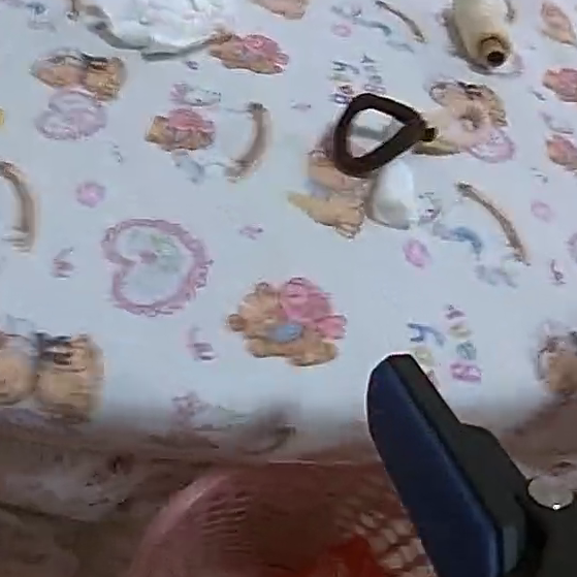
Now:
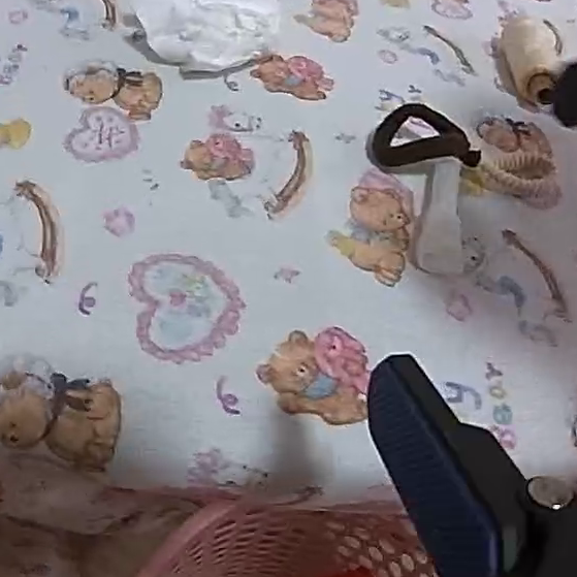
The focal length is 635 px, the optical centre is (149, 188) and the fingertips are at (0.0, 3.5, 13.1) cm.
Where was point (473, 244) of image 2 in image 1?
[429, 197]
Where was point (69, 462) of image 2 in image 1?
[55, 416]
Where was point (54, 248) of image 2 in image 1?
[30, 220]
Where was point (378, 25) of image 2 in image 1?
[331, 2]
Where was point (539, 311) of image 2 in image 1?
[496, 256]
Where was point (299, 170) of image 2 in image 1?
[258, 138]
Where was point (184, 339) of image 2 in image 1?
[156, 294]
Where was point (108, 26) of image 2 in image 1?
[73, 17]
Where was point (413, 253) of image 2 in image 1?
[370, 208]
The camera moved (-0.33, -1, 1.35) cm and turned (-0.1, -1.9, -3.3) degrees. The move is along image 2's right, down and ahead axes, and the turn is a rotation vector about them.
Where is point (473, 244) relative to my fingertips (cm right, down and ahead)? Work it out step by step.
In image 1: (429, 197)
Lens distortion: too large to triangulate
Depth by eye ≈ 19.5 cm
Right of the camera ≈ 11.0 cm
Down from the camera ≈ 1.9 cm
From the fingertips = (right, down, depth) − fingertips = (11.0, 1.9, 19.5) − (0.0, 3.5, 13.1) = (11.0, -1.6, 6.4) cm
Between the fingers? no
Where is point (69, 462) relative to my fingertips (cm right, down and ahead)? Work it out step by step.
In image 1: (55, 416)
Lens distortion: too large to triangulate
Depth by eye ≈ 14.6 cm
Right of the camera ≈ -2.0 cm
Down from the camera ≈ 6.8 cm
From the fingertips = (right, down, depth) − fingertips = (-2.0, 6.8, 14.6) − (0.0, 3.5, 13.1) = (-2.0, 3.3, 1.5) cm
Between the fingers? no
